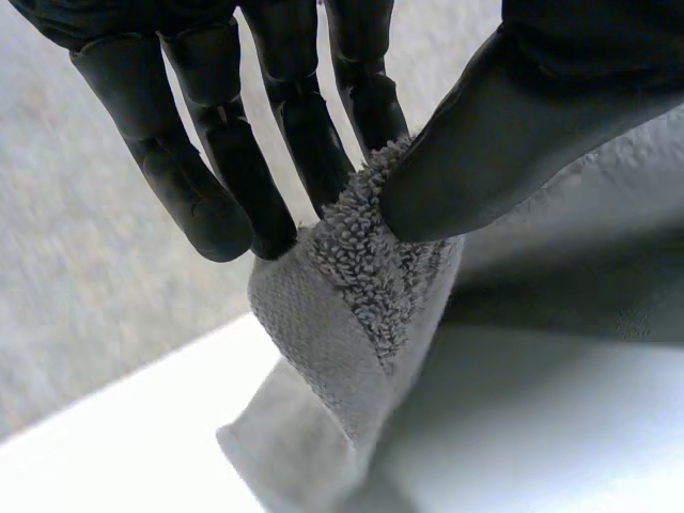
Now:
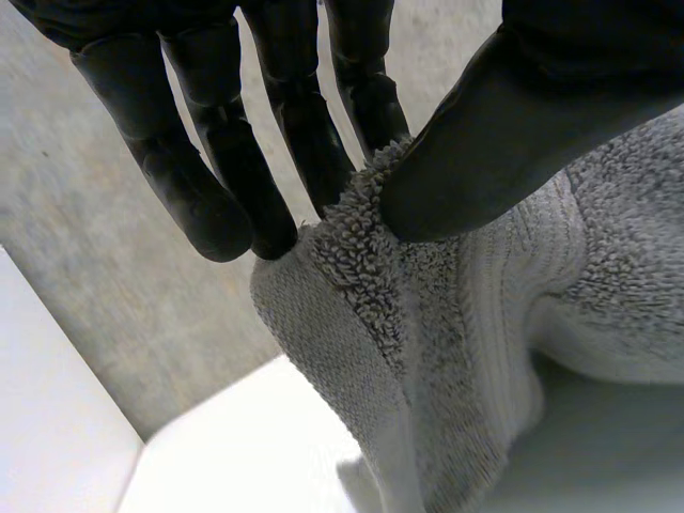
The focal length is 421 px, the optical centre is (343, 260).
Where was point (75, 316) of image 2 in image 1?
out of view
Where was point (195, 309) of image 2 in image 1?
[39, 311]
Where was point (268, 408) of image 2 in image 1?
[107, 434]
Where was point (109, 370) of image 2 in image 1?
out of view
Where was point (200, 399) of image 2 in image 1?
[38, 419]
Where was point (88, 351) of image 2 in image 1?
out of view
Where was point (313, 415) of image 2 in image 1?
[150, 444]
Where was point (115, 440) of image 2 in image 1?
out of view
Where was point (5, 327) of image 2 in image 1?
out of view
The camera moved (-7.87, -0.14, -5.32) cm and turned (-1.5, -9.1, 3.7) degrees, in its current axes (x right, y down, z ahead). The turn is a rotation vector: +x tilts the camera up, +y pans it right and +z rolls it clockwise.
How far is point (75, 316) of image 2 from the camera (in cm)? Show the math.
Same point in image 1: out of view, so can't triangulate
Depth by eye ≈ 66.5 cm
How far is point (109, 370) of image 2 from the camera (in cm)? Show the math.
Same point in image 1: out of view, so can't triangulate
Depth by eye ≈ 68.6 cm
